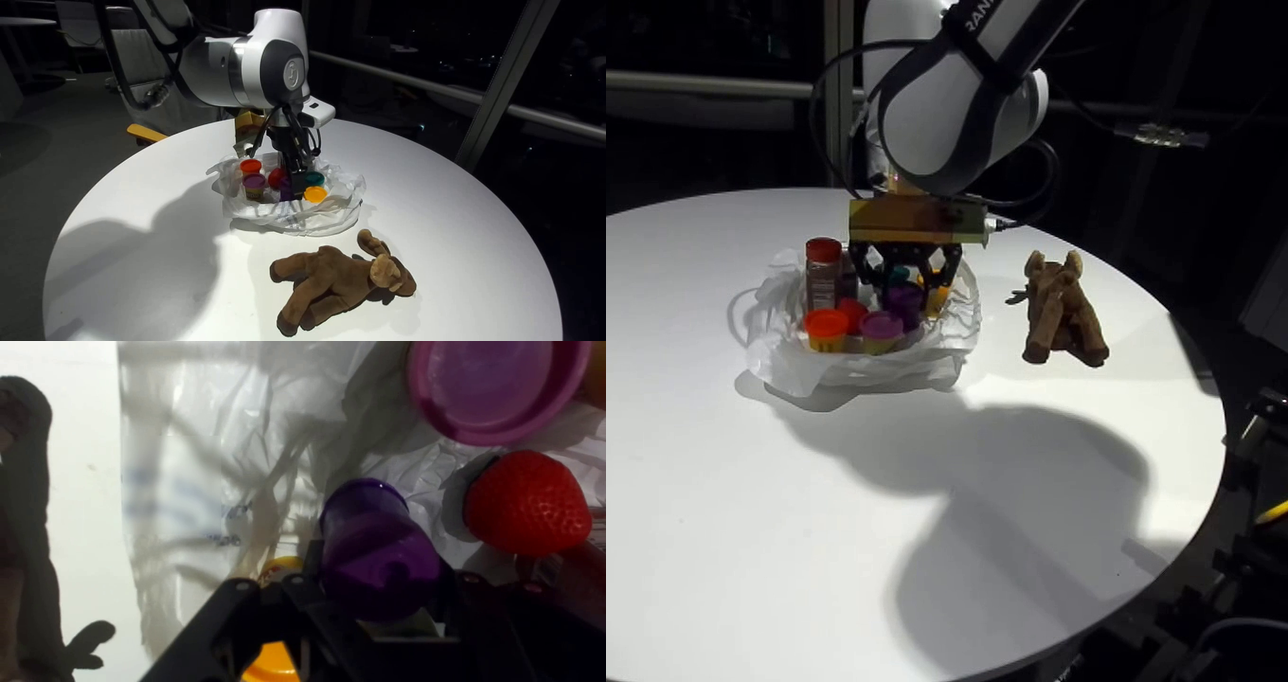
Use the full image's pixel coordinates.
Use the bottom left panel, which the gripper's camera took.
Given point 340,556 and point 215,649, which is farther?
point 340,556

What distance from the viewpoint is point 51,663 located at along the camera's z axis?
0.25 meters

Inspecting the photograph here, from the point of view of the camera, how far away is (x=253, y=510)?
13.7 cm

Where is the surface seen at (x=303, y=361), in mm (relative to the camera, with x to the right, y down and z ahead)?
(0, -55, 126)

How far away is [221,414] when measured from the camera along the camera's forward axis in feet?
0.39

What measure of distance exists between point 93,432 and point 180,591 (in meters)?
0.10

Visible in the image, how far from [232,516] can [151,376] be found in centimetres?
5.4

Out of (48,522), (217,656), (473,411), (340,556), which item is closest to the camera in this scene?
(217,656)

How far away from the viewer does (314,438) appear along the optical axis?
0.15 m

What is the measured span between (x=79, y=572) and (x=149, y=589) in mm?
109

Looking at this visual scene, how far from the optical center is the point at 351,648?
0.276ft

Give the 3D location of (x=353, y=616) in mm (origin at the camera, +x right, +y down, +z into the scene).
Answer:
(19, 40, 136)

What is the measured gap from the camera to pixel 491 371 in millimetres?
103

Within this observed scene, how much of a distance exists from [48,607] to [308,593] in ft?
0.68

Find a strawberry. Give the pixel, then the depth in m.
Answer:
[528,504], 0.136 m

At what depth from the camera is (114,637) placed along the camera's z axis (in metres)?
0.24

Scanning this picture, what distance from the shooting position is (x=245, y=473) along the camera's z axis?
126 mm

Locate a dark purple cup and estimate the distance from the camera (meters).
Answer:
[379, 544], 0.128 meters

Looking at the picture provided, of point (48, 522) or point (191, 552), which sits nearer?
point (191, 552)
